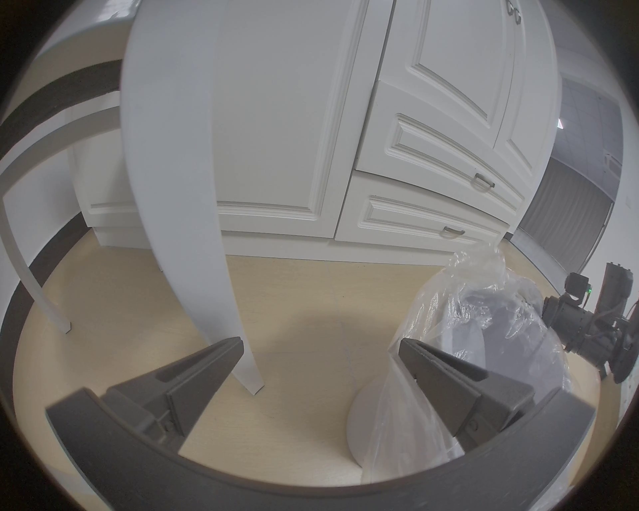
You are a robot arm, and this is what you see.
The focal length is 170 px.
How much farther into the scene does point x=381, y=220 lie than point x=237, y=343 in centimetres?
~33.6 cm
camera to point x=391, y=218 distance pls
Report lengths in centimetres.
~42.0 cm
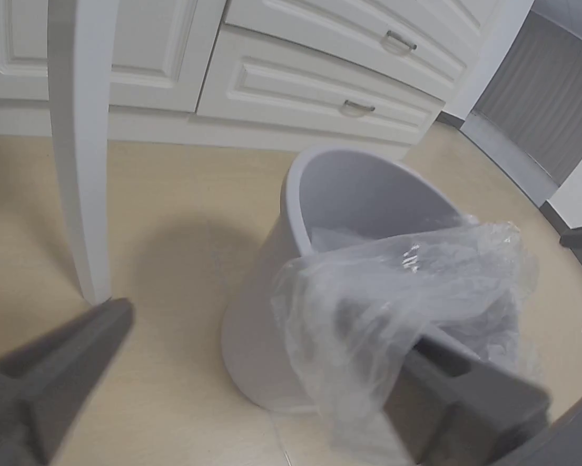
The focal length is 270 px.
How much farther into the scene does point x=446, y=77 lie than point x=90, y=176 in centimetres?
~54.1 cm
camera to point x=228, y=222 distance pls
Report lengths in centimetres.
~45.2 cm
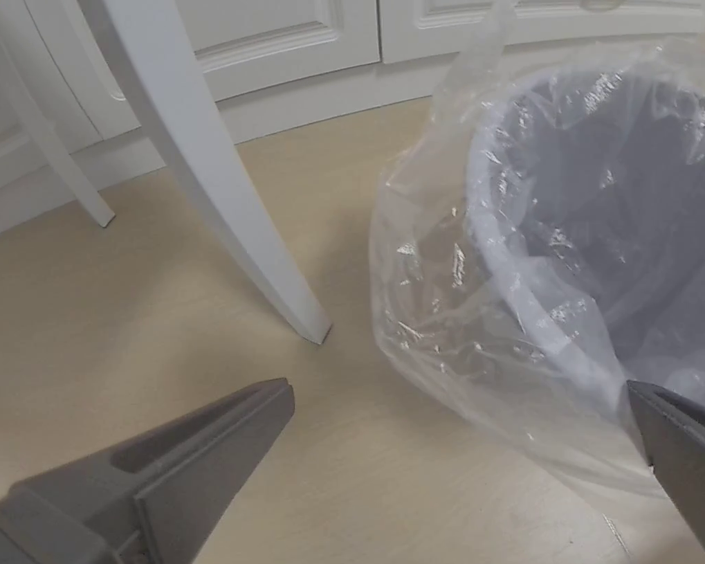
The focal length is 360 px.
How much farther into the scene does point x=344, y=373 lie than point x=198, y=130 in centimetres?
~21.0 cm
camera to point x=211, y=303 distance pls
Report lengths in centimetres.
~41.0 cm
